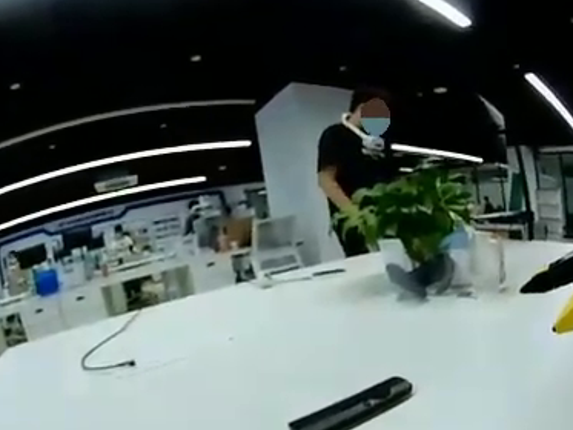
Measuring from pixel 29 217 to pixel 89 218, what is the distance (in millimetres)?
1145

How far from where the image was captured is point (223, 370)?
462 millimetres

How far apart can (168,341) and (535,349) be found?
708mm

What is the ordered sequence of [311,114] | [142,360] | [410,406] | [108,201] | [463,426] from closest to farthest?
[463,426], [410,406], [142,360], [311,114], [108,201]

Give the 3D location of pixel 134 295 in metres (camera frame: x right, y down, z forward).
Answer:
(-2.290, 1.112, 4.401)

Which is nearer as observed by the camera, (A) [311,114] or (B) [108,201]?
(A) [311,114]

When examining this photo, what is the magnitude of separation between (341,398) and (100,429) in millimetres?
323

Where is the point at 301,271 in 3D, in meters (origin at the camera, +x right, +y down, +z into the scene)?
(0.061, 0.220, 1.266)

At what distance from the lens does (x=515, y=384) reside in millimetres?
279

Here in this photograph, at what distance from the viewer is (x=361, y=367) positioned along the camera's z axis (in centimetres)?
40.8

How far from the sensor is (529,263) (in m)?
0.865

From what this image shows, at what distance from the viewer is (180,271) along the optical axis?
116.29 inches

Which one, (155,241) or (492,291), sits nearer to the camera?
(492,291)

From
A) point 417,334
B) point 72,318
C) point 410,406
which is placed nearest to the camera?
point 410,406

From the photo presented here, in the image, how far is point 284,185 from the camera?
3.817 m

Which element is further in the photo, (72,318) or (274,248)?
(274,248)

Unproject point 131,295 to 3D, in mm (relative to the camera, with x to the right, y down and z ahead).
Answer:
(-2339, 1109, 4391)

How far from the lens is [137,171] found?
5.263 m

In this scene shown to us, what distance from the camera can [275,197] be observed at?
4.028 meters

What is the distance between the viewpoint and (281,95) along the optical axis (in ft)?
12.087

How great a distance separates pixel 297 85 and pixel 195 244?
2.080 meters

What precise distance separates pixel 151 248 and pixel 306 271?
458.6 cm

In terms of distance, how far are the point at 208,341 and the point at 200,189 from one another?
535.3 cm
